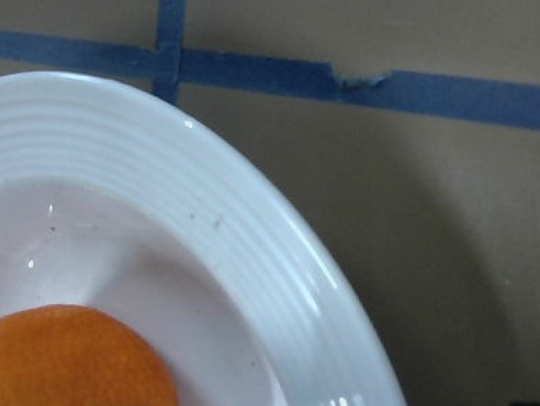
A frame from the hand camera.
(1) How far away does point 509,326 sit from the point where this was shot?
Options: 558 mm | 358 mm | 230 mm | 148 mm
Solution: 148 mm
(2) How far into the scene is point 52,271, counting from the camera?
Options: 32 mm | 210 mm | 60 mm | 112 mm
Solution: 210 mm
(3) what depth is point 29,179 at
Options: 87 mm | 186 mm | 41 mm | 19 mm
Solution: 186 mm
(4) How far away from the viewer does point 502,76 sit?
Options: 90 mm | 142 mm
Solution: 142 mm
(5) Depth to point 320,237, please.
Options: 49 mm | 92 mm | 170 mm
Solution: 170 mm
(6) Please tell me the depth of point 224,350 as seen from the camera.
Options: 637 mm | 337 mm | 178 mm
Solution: 178 mm
